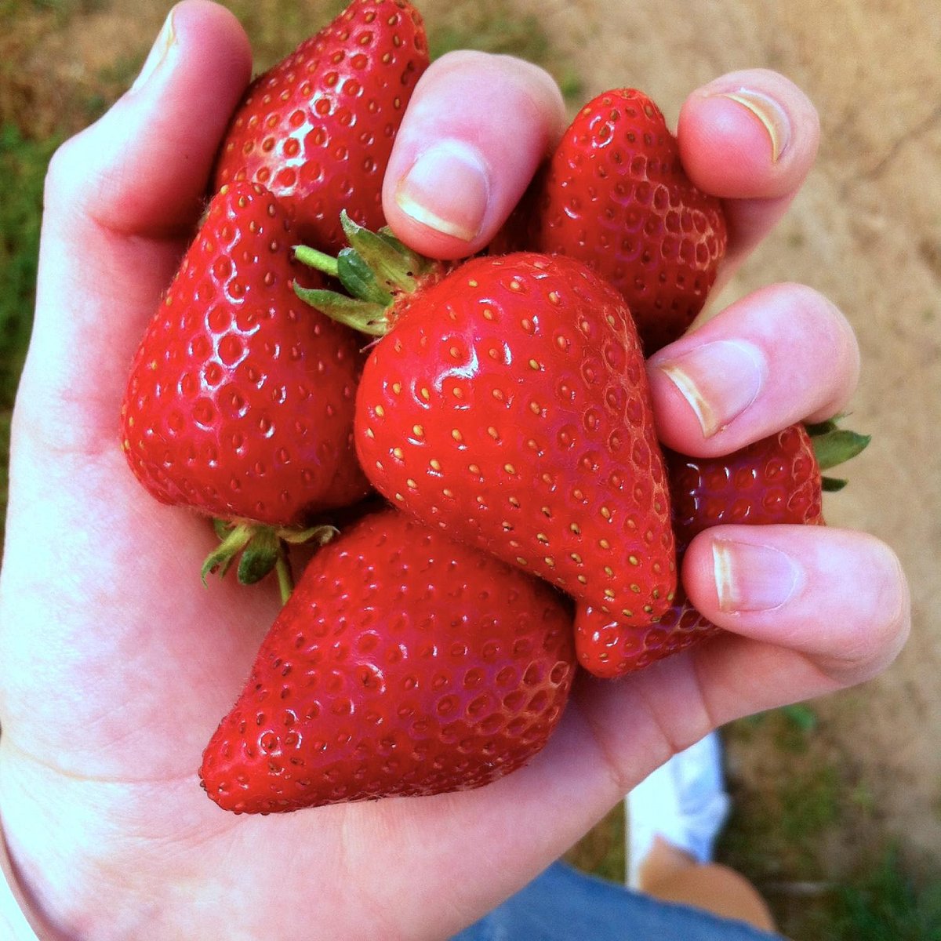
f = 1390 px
Okay, and how long is the ripe strawberry at 516,418? Reply in plain English. Answer: 6.1 cm, roughly.
More than 2 cm wide: is that true of the ripe strawberry at 516,418? Answer: Yes.
